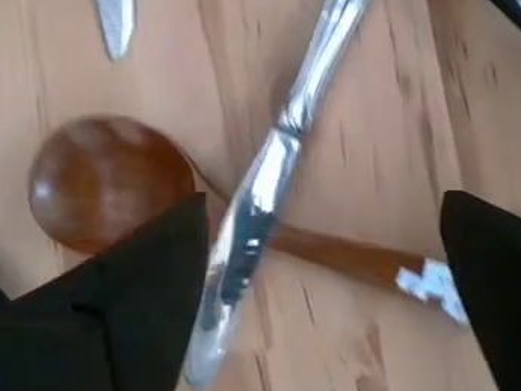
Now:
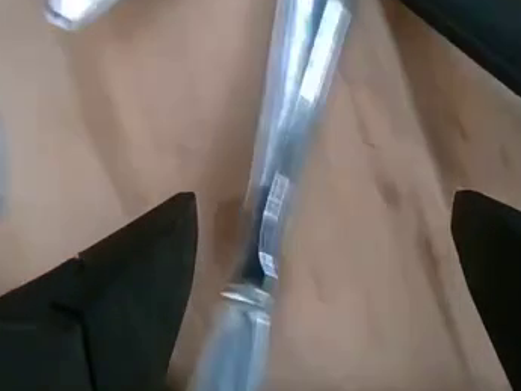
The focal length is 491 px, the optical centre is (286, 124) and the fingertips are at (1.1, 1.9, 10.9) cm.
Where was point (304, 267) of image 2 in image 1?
[333, 126]
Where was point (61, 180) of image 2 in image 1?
[173, 45]
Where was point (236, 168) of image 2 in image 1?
[296, 53]
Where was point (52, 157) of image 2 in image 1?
[169, 29]
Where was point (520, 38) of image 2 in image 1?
out of view
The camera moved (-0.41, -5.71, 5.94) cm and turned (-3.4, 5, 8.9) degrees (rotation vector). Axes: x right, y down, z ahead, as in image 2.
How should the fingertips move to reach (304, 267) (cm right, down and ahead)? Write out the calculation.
Same point in image 1: (333, 126)
Lens distortion: small
With the camera's turn undone = (333, 126) rotated by (3.4, -5, -8.9) degrees = (288, 93)
Disparity in y = 93 - 267 = -174 px
Pixels from centre = 93 - 124 = -31 px
Depth = (focal length · move down - pixels from centre · move ahead) / disparity = (491 · (-5.71) - (-31) · 5.94) / (-174) = (-2803.61 - (-184.14)) / (-174) = -2619.47 / (-174) = 15.1 cm
Right of the camera = (x - centre x) · depth / focal length = (304 - 286) · 15.1 / 491 = 0.6 cm
Down from the camera = (y - centre y) · depth / focal length = (267 - 124) · 15.1 / 491 = 4.4 cm
Offset = (right, down, depth) - fingertips = (0.6, 4.4, 15.1) - (1.1, 1.9, 10.9) = (-0.5, 2.5, 4.2) cm
Between the fingers? no
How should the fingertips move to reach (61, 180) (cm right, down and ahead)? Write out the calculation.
Same point in image 1: (173, 45)
Lens distortion: small
With the camera's turn undone = (173, 45) rotated by (3.4, -5, -8.9) degrees = (112, 35)
Disparity in y = 35 - 180 = -145 px
Pixels from centre = 35 - 124 = -89 px
Depth = (focal length · move down - pixels from centre · move ahead) / disparity = (491 · (-5.71) - (-89) · 5.94) / (-145) = (-2803.61 - (-528.66)) / (-145) = -2274.95 / (-145) = 15.7 cm
Right of the camera = (x - centre x) · depth / focal length = (61 - 286) · 15.7 / 491 = -7.2 cm
Down from the camera = (y - centre y) · depth / focal length = (180 - 124) · 15.7 / 491 = 1.8 cm
Offset = (right, down, depth) - fingertips = (-7.2, 1.8, 15.7) - (1.1, 1.9, 10.9) = (-8.3, -0.1, 4.8) cm
Between the fingers? no
